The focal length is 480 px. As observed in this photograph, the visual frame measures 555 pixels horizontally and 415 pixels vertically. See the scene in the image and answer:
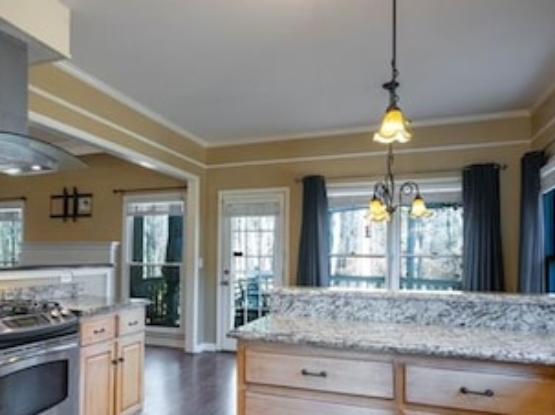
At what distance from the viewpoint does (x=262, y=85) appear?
4.35 m

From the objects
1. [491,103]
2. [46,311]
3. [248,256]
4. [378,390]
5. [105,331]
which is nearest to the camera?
[378,390]

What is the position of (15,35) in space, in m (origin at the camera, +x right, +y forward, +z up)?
(-1.45, 2.50, 0.94)

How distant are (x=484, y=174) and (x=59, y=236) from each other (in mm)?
5288

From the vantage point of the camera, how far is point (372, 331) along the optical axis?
2171 millimetres

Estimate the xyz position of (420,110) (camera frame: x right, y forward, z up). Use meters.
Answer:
(1.37, 5.30, 0.95)

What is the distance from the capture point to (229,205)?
6171mm

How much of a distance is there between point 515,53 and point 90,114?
3.27 metres

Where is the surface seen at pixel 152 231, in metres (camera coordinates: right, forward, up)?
(-1.76, 6.38, -0.34)

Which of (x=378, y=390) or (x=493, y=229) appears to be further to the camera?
(x=493, y=229)

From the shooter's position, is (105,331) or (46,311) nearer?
(46,311)

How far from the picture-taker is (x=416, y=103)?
199 inches

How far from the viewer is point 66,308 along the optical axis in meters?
2.70

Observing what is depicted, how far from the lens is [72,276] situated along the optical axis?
348 cm

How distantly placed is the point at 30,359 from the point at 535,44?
12.9 feet

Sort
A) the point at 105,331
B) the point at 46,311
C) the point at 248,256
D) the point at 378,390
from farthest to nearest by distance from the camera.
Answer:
the point at 248,256, the point at 105,331, the point at 46,311, the point at 378,390

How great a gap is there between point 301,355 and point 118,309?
1.57 m

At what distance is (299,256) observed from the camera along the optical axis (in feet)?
18.7

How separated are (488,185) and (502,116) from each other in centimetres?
74

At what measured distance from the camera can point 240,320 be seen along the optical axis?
6029 mm

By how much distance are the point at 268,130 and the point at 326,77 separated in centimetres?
167

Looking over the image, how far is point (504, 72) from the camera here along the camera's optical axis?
4.36 meters

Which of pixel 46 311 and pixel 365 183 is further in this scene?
pixel 365 183
